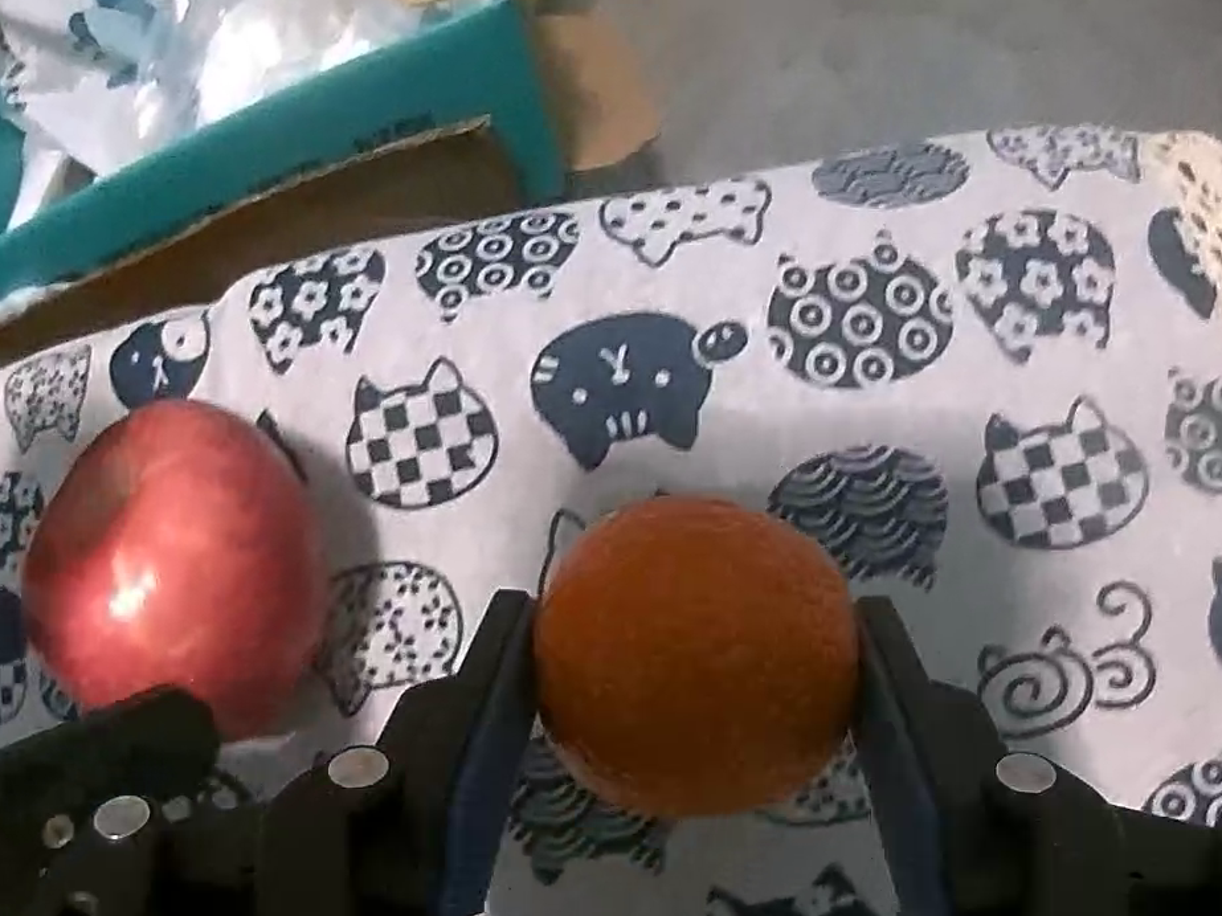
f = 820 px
Input: For my lab report, what is the width of the orange?
Output: 41 millimetres
Input: Say the depth of the red apple.
Output: 123 millimetres
